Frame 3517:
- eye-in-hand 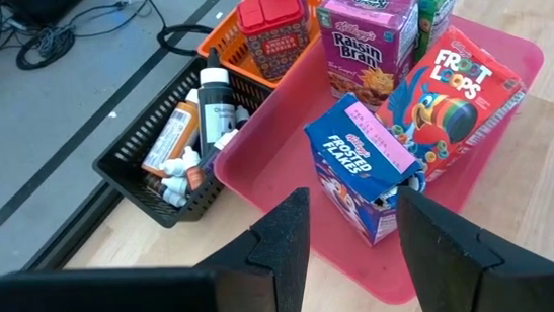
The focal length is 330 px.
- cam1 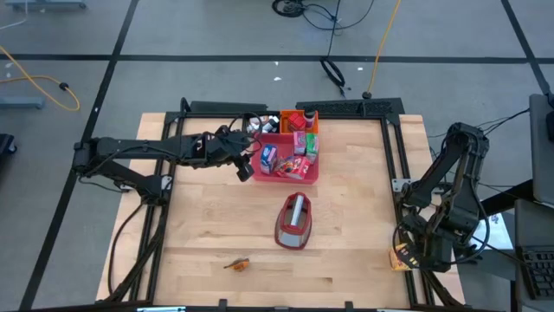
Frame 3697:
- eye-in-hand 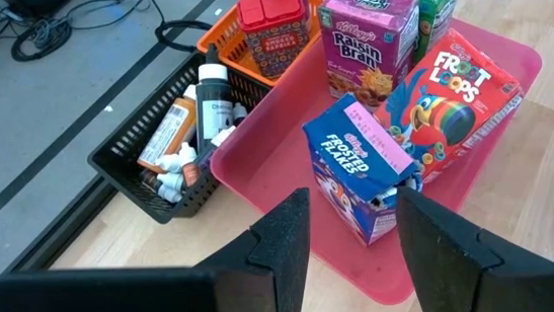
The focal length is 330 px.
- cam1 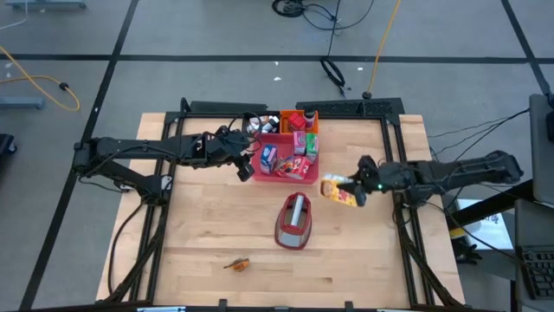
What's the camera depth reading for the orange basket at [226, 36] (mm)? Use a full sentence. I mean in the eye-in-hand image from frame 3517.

Relative to the camera, the orange basket at [226, 36] sits at a depth of 370 mm.

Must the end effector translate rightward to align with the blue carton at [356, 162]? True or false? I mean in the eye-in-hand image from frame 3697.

True.

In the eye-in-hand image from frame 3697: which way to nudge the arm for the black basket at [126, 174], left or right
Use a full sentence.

The lateral correction needed for the black basket at [126, 174] is to the left.

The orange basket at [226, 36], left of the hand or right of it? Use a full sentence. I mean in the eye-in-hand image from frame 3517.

To center on the orange basket at [226, 36], the arm must translate left.

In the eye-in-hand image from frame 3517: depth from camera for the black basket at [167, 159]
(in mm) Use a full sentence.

The z-distance from the camera to the black basket at [167, 159] is 316 mm.

